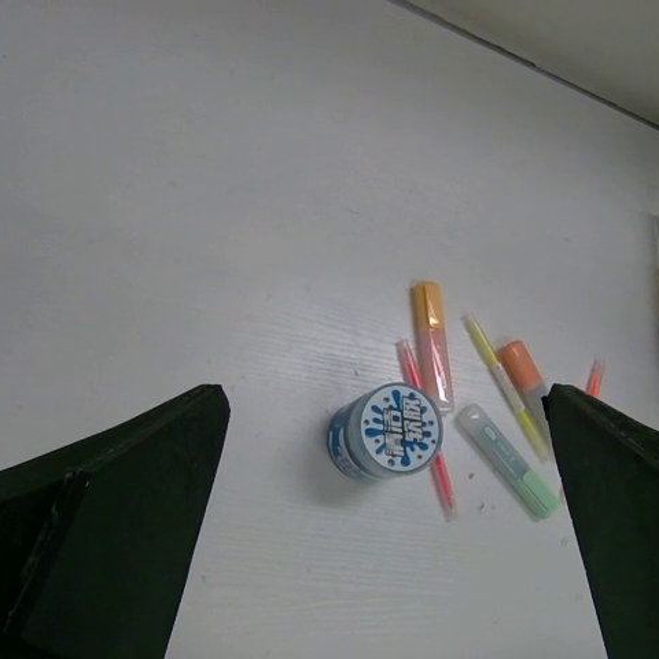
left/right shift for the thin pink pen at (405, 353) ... right: 0.5cm
